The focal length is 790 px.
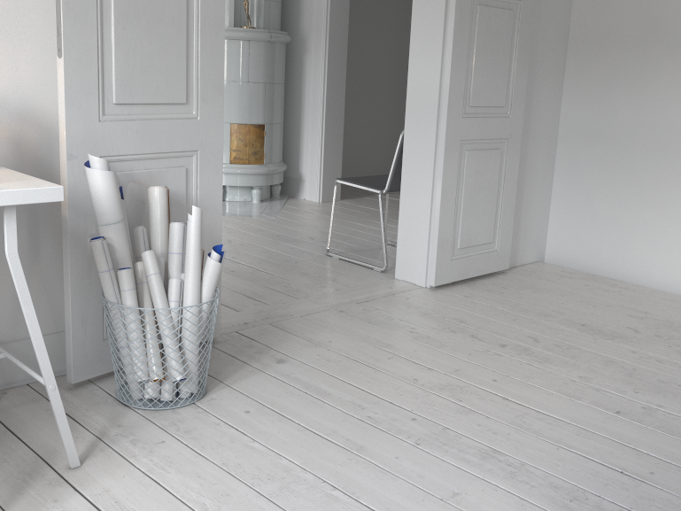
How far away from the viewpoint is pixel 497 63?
13.2 ft

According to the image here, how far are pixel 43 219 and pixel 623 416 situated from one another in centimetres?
204

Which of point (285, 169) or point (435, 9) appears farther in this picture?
point (285, 169)

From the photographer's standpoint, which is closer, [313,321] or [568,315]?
[313,321]

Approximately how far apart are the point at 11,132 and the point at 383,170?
5820 millimetres

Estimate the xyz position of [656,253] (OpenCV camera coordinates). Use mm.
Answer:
(1759, -10, 4307)

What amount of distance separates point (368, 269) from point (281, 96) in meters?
2.38

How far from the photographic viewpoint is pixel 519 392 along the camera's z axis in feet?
9.16

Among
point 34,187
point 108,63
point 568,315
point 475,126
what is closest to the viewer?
point 34,187

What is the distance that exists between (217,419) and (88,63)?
3.88ft

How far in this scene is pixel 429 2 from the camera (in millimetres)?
3830

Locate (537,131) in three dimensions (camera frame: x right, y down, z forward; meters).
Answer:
(1.15, -0.72, 4.51)

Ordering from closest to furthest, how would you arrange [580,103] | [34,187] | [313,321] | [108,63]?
1. [34,187]
2. [108,63]
3. [313,321]
4. [580,103]

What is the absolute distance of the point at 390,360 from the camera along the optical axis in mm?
3055

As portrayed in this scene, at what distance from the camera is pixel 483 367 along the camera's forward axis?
301cm

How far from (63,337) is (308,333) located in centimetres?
99

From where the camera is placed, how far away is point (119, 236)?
2.51 m

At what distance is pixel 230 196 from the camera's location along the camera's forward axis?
6.30 meters

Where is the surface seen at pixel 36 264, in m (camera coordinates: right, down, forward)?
(-1.00, 0.03, 2.64)

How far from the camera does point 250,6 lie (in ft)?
19.9

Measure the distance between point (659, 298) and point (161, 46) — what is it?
286 cm

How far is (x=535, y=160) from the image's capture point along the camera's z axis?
4556 millimetres

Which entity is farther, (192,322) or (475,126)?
(475,126)
